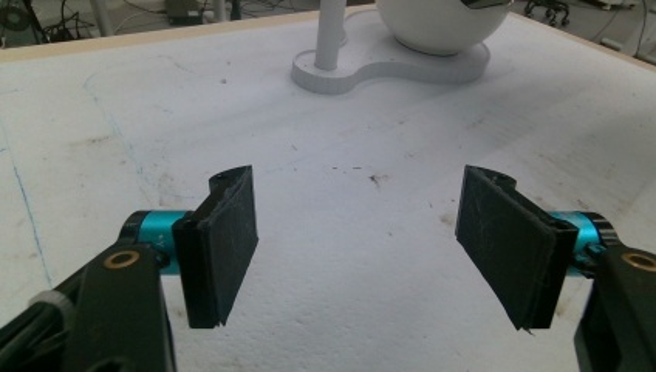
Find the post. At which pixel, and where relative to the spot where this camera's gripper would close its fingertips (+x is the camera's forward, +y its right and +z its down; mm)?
(333, 31), offset (159, -5, -131)

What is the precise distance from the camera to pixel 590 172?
0.26 m

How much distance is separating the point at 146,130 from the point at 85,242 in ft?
0.29

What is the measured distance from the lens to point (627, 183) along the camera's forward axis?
0.26 meters

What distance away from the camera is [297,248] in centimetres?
16.9

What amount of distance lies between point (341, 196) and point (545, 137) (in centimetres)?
20.6

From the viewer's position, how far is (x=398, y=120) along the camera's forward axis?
0.895 ft

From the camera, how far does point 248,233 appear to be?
102 mm

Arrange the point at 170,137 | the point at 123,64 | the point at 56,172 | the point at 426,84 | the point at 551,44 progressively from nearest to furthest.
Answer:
the point at 56,172 → the point at 170,137 → the point at 123,64 → the point at 426,84 → the point at 551,44

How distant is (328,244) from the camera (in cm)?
17.4

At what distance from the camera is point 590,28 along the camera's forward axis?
301.4cm

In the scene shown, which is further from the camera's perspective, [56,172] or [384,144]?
[384,144]

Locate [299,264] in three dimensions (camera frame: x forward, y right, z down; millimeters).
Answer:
(163, -13, 38)

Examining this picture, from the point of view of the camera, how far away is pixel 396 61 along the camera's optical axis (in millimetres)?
323

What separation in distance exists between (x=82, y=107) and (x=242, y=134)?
0.11m

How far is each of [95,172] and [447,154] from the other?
229 mm

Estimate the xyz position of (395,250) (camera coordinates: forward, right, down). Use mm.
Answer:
(177, 36, 34)

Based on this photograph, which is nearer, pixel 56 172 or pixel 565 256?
pixel 565 256
